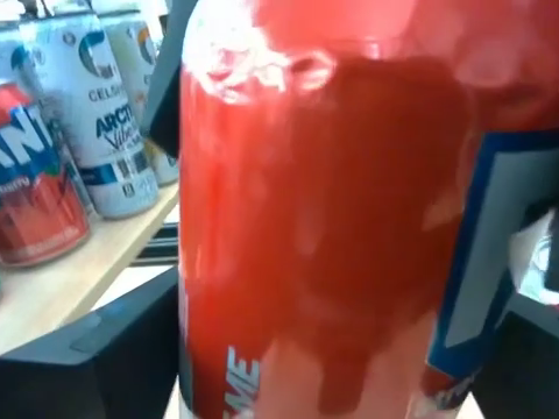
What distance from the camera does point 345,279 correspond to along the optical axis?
0.055m

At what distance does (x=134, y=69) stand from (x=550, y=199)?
13.03 inches

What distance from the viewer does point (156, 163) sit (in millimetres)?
353

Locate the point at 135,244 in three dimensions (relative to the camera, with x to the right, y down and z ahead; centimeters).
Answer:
(-10.9, 2.7, 28.4)

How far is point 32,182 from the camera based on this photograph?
0.249 m

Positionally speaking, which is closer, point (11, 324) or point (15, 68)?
point (11, 324)

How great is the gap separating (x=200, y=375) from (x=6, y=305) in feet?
0.718

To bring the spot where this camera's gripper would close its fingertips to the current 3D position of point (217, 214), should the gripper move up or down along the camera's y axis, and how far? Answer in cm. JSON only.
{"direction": "up", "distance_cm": 1.9}

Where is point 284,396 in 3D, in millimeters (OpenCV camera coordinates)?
(1, 33, 65)

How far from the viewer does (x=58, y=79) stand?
0.267 meters

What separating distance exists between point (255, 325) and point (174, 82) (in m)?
0.046

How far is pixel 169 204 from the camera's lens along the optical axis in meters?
0.343

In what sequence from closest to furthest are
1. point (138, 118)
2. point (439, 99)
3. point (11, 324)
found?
point (439, 99), point (11, 324), point (138, 118)

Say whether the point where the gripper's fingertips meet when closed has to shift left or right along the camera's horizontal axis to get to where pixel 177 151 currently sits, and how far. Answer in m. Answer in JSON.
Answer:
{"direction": "left", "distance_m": 0.031}

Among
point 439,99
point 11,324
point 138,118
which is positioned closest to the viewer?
point 439,99

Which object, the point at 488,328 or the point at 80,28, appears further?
the point at 80,28

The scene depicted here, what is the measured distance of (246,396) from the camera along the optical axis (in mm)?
68

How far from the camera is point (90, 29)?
268 mm

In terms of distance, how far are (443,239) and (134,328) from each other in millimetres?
55

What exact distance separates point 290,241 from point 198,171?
19mm

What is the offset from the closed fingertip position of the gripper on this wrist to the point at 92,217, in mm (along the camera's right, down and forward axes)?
(-174, -13, 219)

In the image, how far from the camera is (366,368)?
6.2cm

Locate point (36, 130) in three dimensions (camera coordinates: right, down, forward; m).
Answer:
(-0.162, -0.052, 0.251)

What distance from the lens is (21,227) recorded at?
252 mm

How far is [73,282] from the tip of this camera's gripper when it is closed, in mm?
198

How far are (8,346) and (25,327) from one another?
1.4 centimetres

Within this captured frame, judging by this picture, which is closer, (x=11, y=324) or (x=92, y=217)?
(x=11, y=324)
